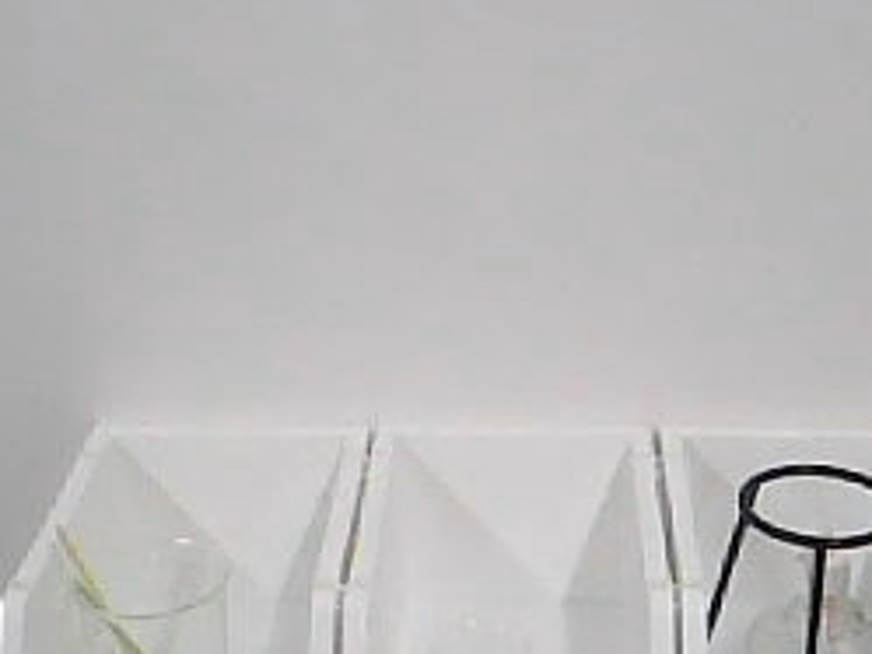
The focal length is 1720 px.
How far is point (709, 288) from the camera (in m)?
0.94
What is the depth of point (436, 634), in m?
0.98
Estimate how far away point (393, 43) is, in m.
0.88
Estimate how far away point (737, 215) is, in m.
0.92
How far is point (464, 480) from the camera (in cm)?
96.7
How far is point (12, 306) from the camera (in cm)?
93.4
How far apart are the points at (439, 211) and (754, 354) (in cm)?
19.0
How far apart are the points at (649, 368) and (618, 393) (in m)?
0.02
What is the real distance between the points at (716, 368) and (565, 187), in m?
0.13
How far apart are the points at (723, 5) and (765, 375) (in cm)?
20.3
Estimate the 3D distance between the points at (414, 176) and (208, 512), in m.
0.23
